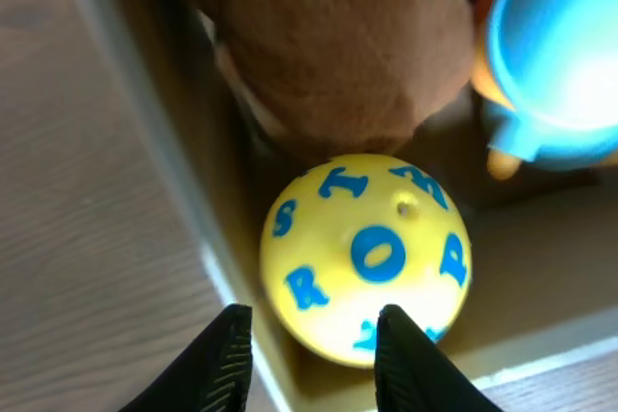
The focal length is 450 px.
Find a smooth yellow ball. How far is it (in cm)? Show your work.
Position in the image: (364, 236)
Opposite edges: (269, 296), (460, 219)
Size in pixels = √((460 − 269)² + (296 − 219)²) = 206 px
Physical size ≈ 5.8 cm
Distance = focal length × physical size ÷ size in pixels = 450 × 5.8 ÷ 206 = 12.7 cm
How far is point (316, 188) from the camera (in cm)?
12.5
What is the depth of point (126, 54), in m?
0.106
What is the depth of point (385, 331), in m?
0.083
